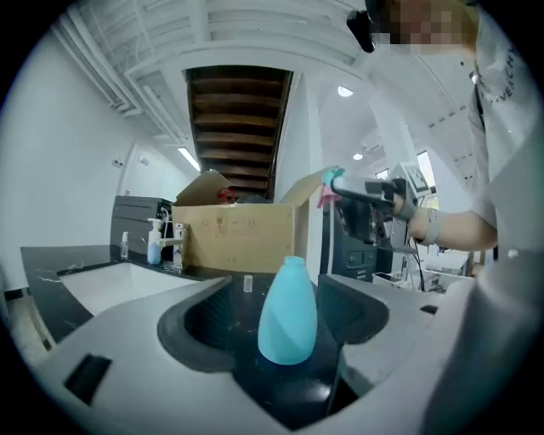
### I want to know how far the bottle at pixel [288, 312] is from the camera. A rough figure will do.
123 millimeters.

### Which one's nearer, point [298, 143] or point [277, 104]?
Point [298, 143] sits closer.

### Camera-to-point [189, 257] range? A rough figure will do.
The depth is 458 millimeters.

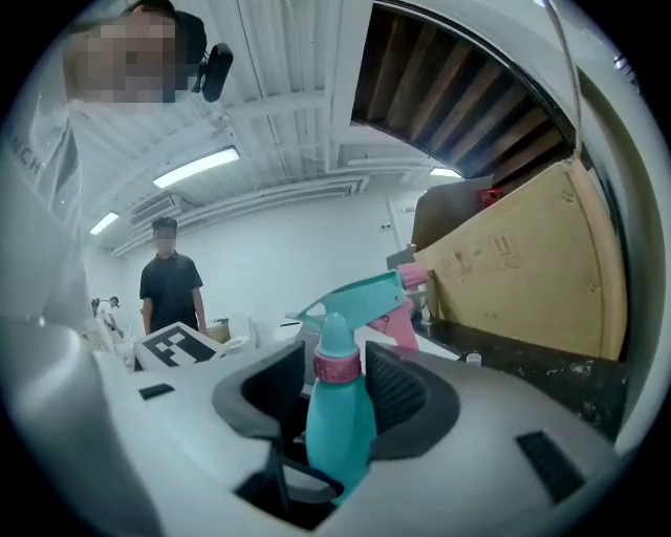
### I want to know how far point [361, 252] is from the camera. A rough figure will do.
2487 millimeters.

### Which one's nearer, the pink collar at pixel [338, 364] or point [233, 190]?
The pink collar at pixel [338, 364] sits closer.

### Camera-to-point [435, 177] range? A rough figure will do.
The depth is 2574 millimeters.

